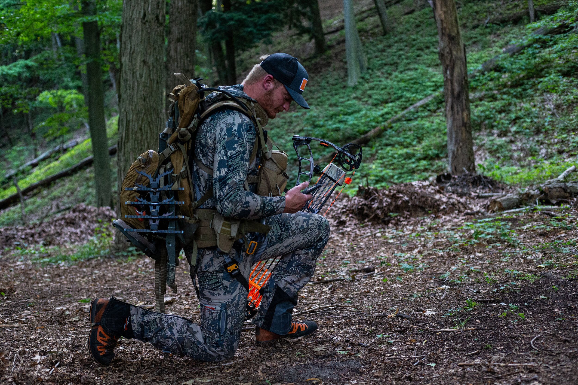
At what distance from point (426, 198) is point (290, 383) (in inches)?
202

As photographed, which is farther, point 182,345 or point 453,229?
point 453,229

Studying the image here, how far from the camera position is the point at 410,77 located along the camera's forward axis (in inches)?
594

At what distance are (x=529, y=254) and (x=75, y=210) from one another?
11.1 meters

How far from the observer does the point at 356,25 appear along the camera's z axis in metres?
19.2

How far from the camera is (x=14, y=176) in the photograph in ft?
51.2

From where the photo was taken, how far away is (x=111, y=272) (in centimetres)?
601

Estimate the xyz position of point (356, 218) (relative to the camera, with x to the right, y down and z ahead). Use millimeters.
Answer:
(1142, 440, 7203)

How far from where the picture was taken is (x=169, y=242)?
2766 mm

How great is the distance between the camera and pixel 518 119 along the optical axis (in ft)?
33.8

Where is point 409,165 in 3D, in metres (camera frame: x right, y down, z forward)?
(2.93, -0.65, 10.28)

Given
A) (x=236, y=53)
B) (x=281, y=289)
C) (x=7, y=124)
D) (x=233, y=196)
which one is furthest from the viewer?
(x=7, y=124)

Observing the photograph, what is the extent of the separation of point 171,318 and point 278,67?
1829 millimetres

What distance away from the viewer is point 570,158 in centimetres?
780

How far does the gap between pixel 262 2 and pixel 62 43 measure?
43.0 ft

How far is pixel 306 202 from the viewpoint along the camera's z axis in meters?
3.09

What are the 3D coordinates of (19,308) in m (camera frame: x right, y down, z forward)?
(-2.69, 1.17, 4.24)

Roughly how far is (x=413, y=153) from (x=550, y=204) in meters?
5.05

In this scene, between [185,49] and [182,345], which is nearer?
[182,345]

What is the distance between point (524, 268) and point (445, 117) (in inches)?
348

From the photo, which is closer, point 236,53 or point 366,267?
point 366,267

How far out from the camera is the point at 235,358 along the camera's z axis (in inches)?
115

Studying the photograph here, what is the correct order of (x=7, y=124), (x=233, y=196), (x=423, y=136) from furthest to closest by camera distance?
(x=7, y=124) > (x=423, y=136) > (x=233, y=196)
